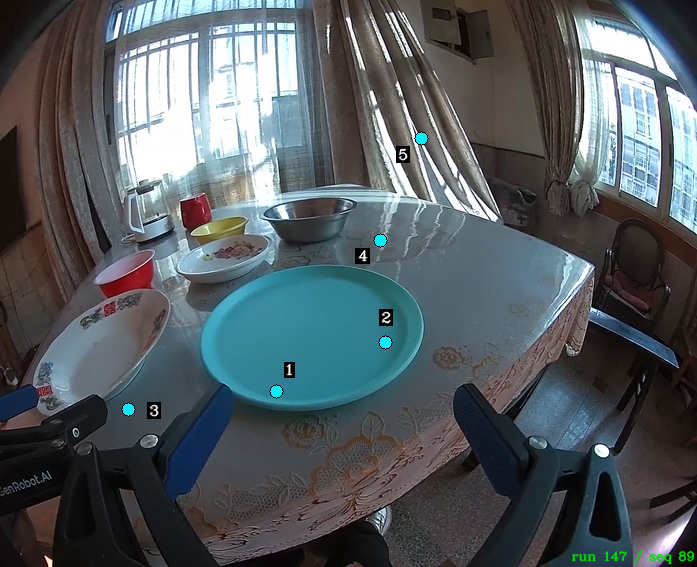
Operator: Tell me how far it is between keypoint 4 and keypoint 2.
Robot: Estimated: 25.8 centimeters.
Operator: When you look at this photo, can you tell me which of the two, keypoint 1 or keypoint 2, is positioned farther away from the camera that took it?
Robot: It's keypoint 2.
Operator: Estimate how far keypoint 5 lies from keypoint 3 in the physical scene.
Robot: My estimate is 141.1 centimeters.
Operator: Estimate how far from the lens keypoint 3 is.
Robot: Depth: 16.0 centimeters.
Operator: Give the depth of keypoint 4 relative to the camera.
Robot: Roughly 43.2 centimeters.
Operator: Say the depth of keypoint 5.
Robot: 108.6 centimeters, roughly.
